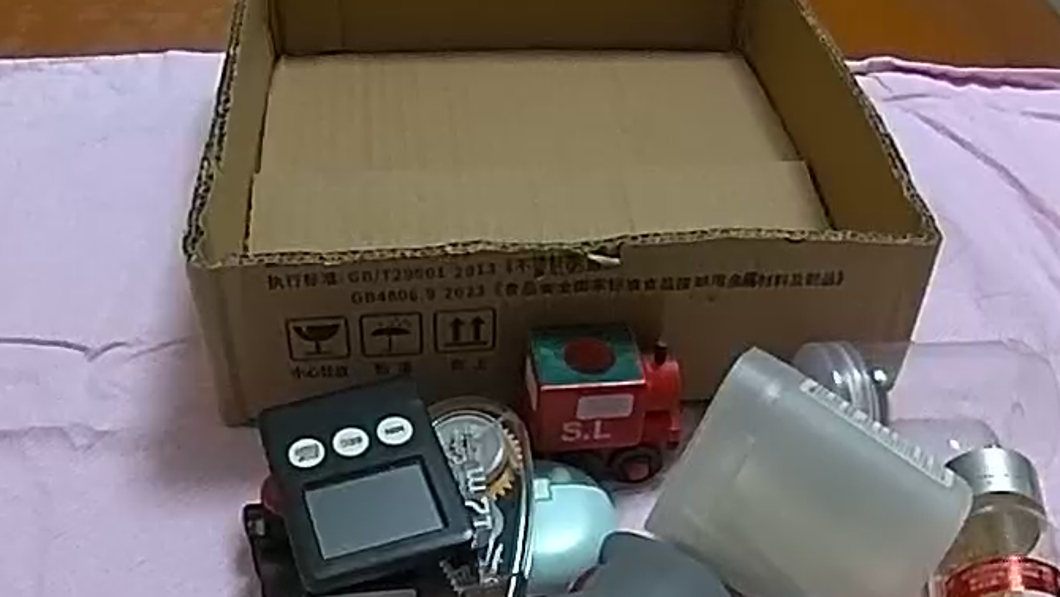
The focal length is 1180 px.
- Which side of the black timer, left or right from the camera's view, can a gripper come in from sideways with no risk of bumping the red toy train?
- Left
- Which side of the white plastic bottle @ (813, 501) is the midpoint between the white plastic bottle @ (813, 501) and the black timer, right or left?
- Left
- Would you need to add to the white plastic bottle @ (813, 501)'s x-coordinate to reach the centre's x?
- No
